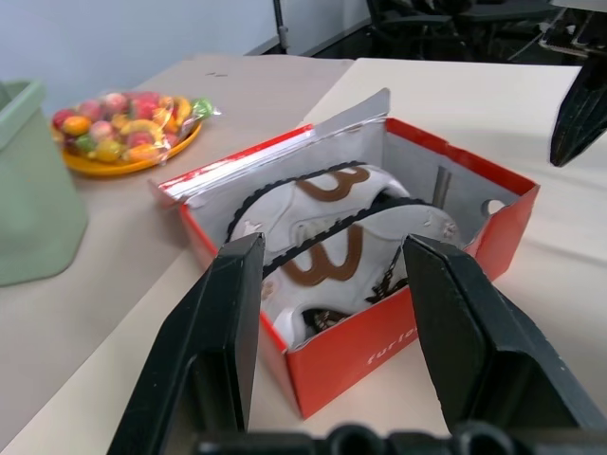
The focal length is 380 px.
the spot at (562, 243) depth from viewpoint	29.7 centimetres
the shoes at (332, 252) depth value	24.2 centimetres
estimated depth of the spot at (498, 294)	6.9 centimetres
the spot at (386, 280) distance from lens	23.8 centimetres
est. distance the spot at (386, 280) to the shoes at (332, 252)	3.8 centimetres
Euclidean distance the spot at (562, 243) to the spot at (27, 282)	45.9 centimetres
